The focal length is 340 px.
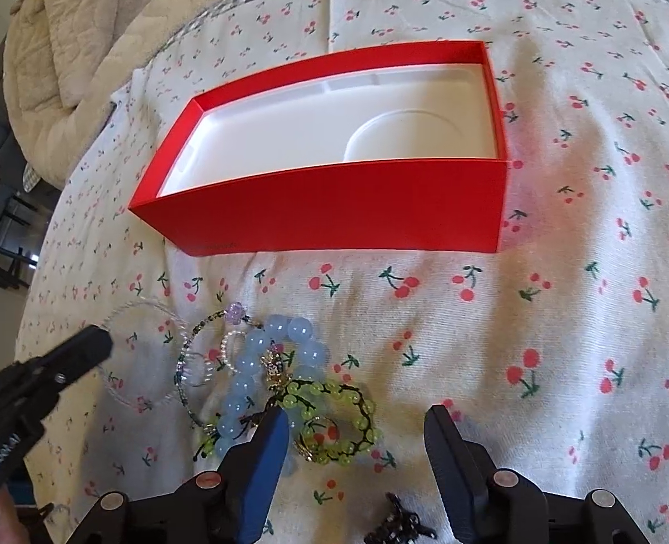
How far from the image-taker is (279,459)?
9.4 centimetres

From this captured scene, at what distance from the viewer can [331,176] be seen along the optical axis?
118mm

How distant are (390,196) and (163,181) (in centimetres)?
13.5

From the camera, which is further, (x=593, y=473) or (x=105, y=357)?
(x=105, y=357)

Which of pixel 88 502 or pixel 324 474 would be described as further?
pixel 88 502

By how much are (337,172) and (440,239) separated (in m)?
0.054

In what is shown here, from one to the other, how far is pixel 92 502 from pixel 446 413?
24.5 cm

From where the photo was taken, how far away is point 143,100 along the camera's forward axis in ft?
1.224

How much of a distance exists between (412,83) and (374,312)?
116 mm

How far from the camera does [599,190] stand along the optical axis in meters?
0.121

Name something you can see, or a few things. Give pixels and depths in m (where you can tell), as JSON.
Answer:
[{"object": "open red box", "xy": [333, 208], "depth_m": 0.135}, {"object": "pale blue bead bracelet", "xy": [256, 364]}, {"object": "cherry-print bedspread", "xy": [605, 281], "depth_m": 0.107}, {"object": "yellow-green bead bracelet", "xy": [345, 413]}]

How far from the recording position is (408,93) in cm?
15.1

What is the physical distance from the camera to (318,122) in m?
0.163

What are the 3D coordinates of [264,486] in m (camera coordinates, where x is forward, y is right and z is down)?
(0.077, -0.020, 0.056)

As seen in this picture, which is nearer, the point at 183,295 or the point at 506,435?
the point at 506,435

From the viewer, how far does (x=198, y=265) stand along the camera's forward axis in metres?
0.199

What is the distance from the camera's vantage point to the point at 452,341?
12.6cm

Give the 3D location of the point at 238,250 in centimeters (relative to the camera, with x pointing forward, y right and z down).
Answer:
(18.4, -5.3, -1.3)
